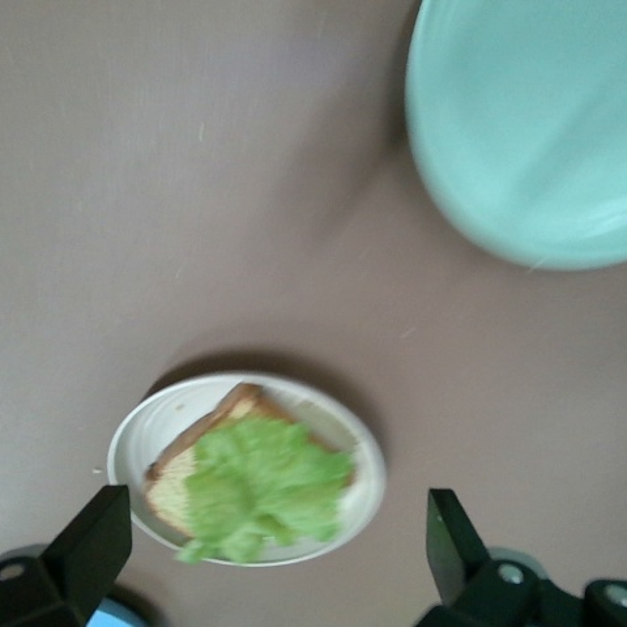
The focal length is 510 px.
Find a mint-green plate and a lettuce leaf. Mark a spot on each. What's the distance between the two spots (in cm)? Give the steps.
Mint-green plate: at (571, 120), depth ≈ 25.8 cm
Lettuce leaf: at (264, 483), depth ≈ 35.7 cm
Offset in the image plane ≈ 27.6 cm
Depth offset = 35.7 − 25.8 = 9.9 cm
Straight-line distance = √(offset in the image plane² + depth offset²) = √(27.6² + 9.9²) = 29.3 cm
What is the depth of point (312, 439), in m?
0.350
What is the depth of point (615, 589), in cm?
9.7
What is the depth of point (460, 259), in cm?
30.6
